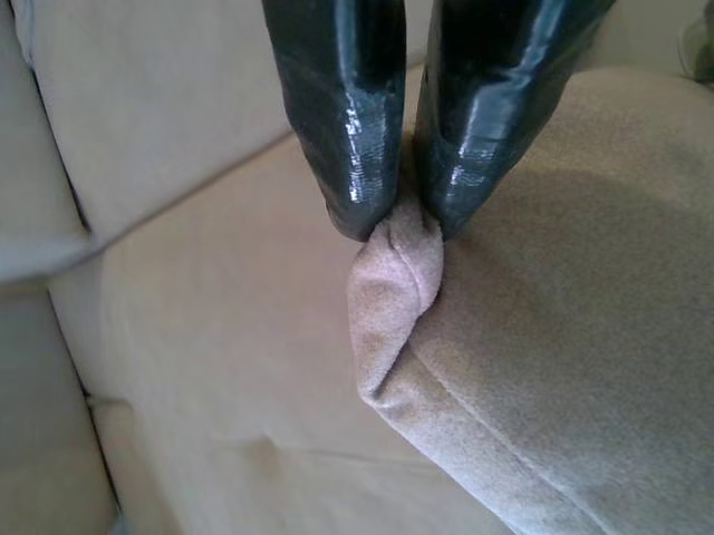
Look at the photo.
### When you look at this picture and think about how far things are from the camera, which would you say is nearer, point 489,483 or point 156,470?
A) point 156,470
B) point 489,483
B)

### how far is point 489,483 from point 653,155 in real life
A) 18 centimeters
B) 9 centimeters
B)

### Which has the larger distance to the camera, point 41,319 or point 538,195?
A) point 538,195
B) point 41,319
B)

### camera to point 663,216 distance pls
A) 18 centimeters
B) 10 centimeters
B)

